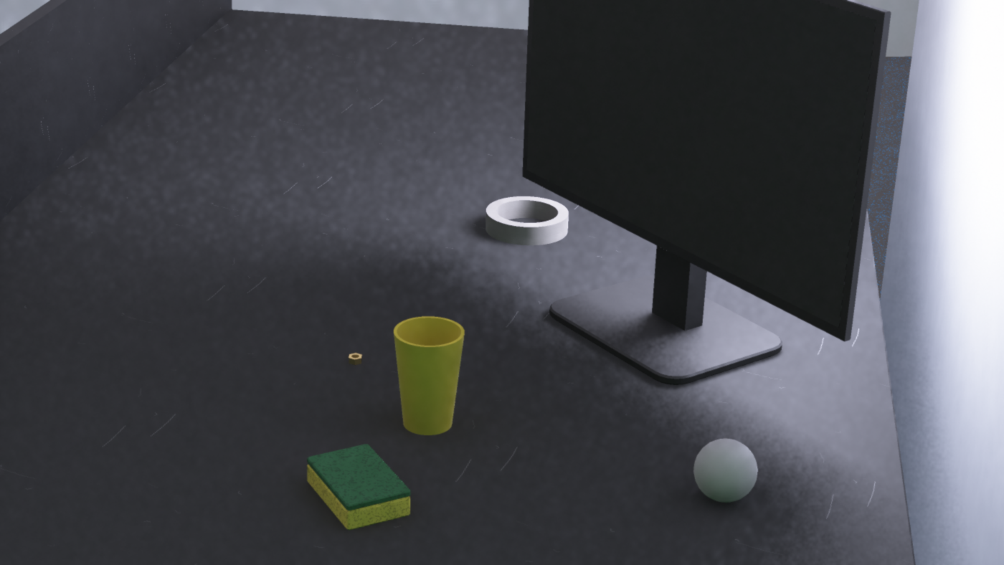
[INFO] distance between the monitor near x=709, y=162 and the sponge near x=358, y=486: 0.5 metres
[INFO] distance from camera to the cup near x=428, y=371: 1.6 metres
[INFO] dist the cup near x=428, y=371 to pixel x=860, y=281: 0.6 metres
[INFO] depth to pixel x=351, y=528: 1.5 metres
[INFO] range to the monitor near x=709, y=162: 1.8 metres
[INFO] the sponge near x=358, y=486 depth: 1.5 metres
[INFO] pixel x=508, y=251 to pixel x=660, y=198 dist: 0.3 metres
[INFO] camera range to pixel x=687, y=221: 1.8 metres
